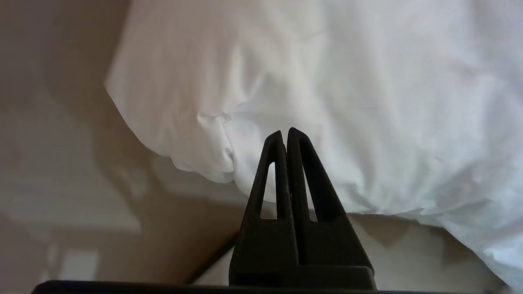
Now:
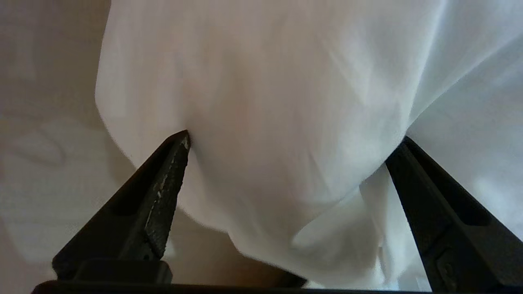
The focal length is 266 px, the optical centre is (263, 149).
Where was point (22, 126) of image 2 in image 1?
[34, 115]
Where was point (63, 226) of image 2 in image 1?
[55, 198]
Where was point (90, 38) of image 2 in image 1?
[97, 54]
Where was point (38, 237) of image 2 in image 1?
[33, 204]
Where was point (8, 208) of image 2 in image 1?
[12, 178]
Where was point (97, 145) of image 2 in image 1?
[92, 137]
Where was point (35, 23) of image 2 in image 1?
[56, 40]
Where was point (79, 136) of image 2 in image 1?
[78, 128]
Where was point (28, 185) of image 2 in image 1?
[31, 162]
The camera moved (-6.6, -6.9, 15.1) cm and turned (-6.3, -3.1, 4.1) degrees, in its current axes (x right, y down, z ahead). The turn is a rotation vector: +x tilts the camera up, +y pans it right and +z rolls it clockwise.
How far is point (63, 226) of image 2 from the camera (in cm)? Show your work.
In image 1: (55, 198)
Lens distortion: small
Without the rotation = (55, 198) rotated by (6.3, 3.1, -4.1) degrees = (83, 180)
Parallax in y = 180 - 226 = -46 px
Pixels from centre = 180 - 149 = 31 px
Depth = (focal length * move down - pixels from centre * move ahead) / parallax = (266 * (-6.9) - 31 * 15.1) / (-46) = (-1835.4 - 468.1) / (-46) = -2303.5 / (-46) = 50.1 cm
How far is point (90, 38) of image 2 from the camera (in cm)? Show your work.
In image 1: (97, 54)
Lens distortion: small
Without the rotation = (97, 54) rotated by (6.3, 3.1, -4.1) degrees = (102, 35)
Parallax in x = 102 - 90 = 12 px
Pixels from centre = 102 - 263 = -161 px
Depth = (focal length * move right - pixels from centre * move ahead) / parallax = (266 * (-6.6) - (-161) * 15.1) / 12 = (-1755.6 - (-2431.1)) / 12 = 675.5 / 12 = 56.3 cm
